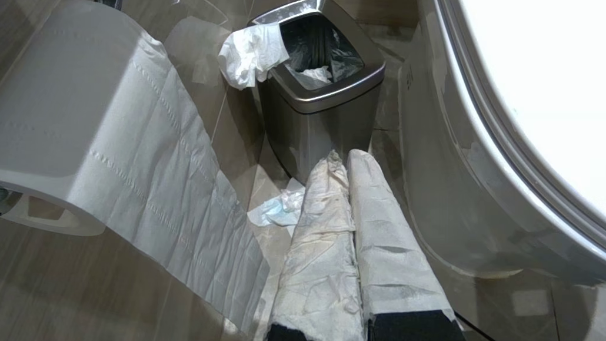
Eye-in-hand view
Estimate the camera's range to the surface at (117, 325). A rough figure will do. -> 15 inches.
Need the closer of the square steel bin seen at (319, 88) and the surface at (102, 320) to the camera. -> The surface at (102, 320).
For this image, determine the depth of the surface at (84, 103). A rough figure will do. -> 7 inches.
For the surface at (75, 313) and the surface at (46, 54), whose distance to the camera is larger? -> The surface at (75, 313).
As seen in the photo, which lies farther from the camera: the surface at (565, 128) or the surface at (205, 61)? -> The surface at (205, 61).
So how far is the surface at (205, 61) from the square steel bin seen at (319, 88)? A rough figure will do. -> 7 inches.
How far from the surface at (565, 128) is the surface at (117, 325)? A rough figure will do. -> 18 inches.
